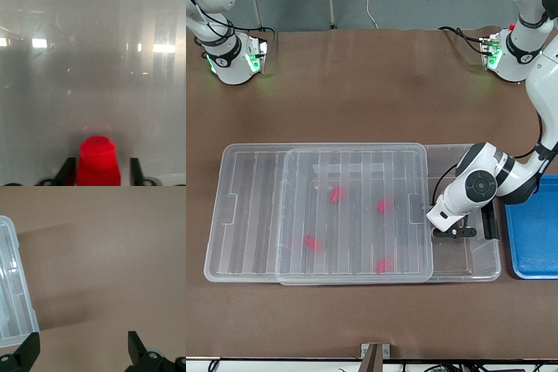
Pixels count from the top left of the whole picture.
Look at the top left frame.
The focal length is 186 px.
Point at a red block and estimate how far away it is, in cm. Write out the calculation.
Location: (98, 179)
Edge pixels: (76, 176), (120, 176)
Size in pixels = 120 - 76 = 44 px
True size: about 3.0 cm
Distance = focal length * true size / size in pixels = 186 * 3.0 / 44 = 12.7 cm
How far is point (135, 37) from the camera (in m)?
0.140
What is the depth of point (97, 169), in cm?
12.7
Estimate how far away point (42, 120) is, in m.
0.148
